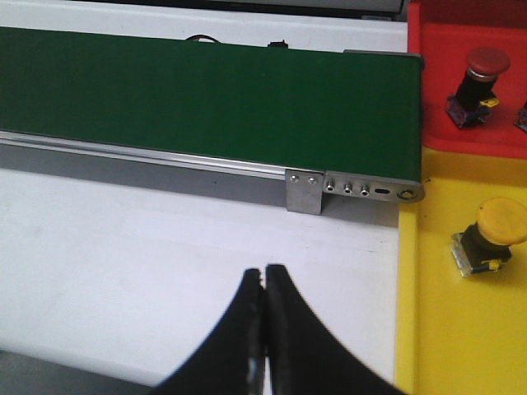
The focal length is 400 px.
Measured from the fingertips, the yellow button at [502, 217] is 247 millimeters away.
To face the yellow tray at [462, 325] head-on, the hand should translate 157 millimeters right and 147 millimeters down.
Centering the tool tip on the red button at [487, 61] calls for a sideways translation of 206 millimeters right.
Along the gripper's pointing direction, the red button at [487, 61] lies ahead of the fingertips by 301 millimeters.
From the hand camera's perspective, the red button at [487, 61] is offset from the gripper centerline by 48 millimeters up.
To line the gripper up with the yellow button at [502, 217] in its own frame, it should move 170 millimeters right and 52 millimeters down.
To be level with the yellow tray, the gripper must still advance 172 millimeters.
